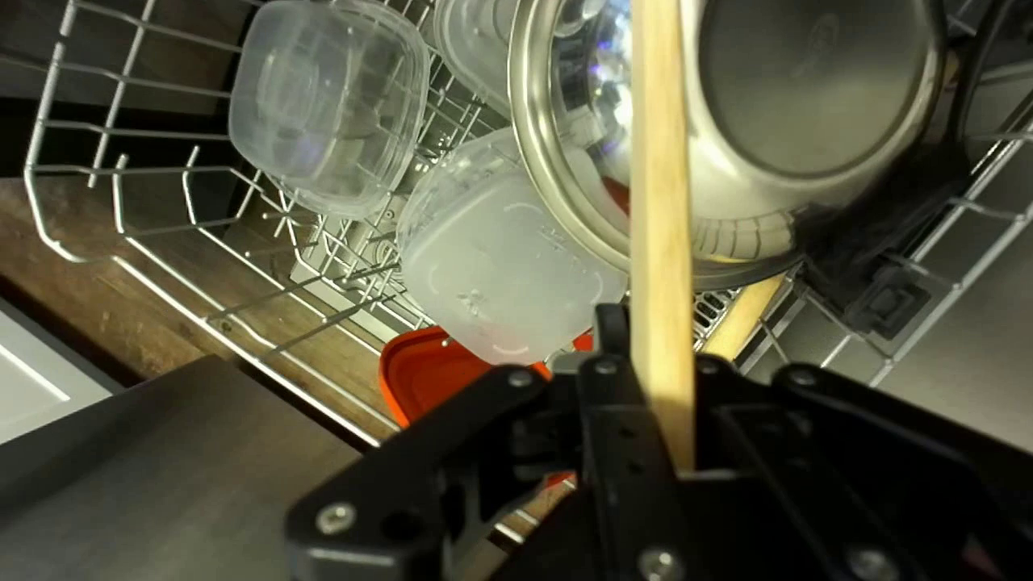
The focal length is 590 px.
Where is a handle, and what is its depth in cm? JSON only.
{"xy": [661, 186], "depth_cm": 12.6}
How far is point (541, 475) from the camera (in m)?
0.124
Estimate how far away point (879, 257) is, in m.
0.351
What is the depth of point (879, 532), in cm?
7.4
